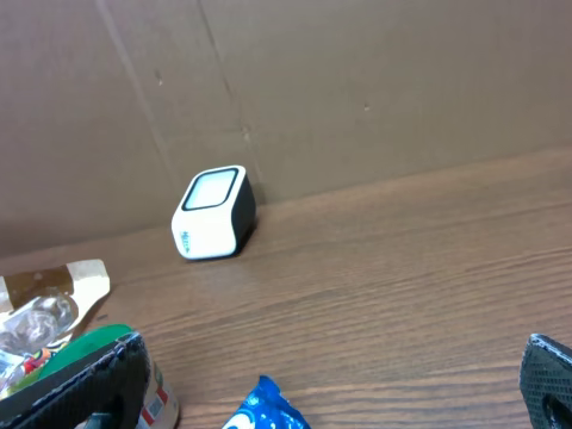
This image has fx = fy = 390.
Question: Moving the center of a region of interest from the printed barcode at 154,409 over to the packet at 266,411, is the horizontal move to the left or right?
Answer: right

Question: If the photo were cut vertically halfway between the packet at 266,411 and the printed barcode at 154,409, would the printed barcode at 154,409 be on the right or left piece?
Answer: left

